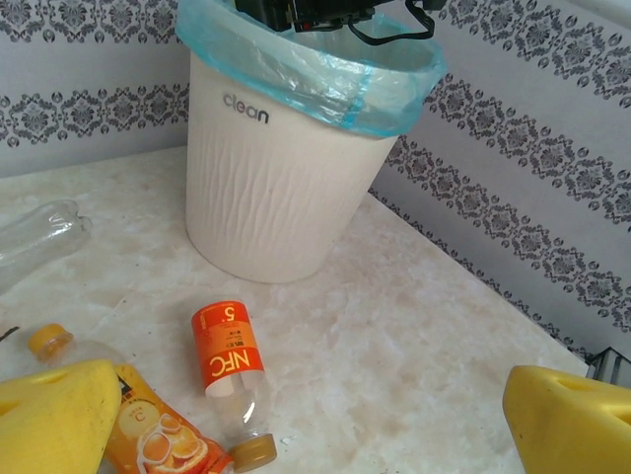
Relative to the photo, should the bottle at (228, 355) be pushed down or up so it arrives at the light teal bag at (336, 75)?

Up.

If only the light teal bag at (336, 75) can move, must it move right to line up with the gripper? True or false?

False.

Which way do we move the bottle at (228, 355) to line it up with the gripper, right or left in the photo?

Right.

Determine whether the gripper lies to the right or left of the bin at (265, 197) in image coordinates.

Right.

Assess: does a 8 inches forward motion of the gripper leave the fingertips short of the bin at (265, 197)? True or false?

True.

